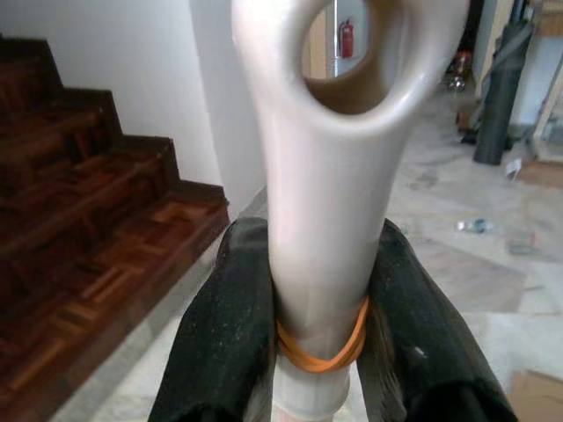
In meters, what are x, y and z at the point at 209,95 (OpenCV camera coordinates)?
(-0.226, -0.350, 1.098)

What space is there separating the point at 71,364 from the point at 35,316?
17.2 centimetres

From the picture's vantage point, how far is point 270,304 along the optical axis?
64 millimetres

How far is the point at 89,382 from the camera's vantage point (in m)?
0.831

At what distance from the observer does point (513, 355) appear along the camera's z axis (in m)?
0.894

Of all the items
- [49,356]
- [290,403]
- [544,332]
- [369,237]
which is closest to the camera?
[369,237]

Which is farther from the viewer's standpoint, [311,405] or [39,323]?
[39,323]

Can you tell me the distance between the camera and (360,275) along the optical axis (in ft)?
0.217

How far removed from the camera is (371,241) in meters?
0.064

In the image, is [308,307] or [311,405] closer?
[308,307]

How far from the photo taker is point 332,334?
0.233 feet

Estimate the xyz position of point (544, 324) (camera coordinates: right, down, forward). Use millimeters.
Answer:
(696, 308, 957)

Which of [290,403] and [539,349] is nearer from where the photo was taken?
[290,403]

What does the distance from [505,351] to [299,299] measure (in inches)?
41.84

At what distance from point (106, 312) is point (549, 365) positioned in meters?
1.083

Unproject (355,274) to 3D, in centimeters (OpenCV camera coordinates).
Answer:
(1.3, 1.2, 6.5)

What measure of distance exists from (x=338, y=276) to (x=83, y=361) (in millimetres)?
942

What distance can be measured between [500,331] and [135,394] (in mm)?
952

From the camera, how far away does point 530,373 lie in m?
0.801

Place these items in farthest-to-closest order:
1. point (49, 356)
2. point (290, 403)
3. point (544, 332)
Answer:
point (544, 332) → point (49, 356) → point (290, 403)

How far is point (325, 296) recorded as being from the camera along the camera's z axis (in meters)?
0.065

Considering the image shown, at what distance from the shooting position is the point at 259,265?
0.230 ft

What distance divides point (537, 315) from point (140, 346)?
1.085 meters
